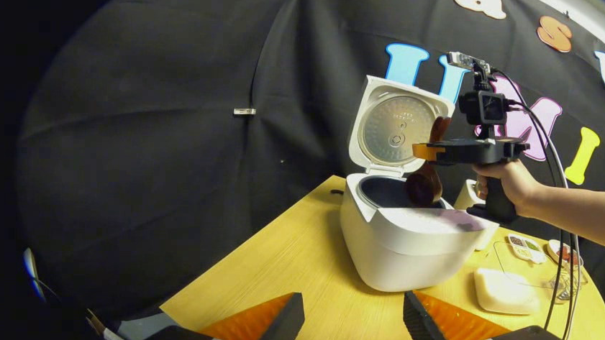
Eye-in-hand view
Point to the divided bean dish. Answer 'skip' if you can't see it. skip
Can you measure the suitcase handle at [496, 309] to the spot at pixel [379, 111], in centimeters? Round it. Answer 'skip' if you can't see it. skip
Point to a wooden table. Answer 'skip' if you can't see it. [291, 266]
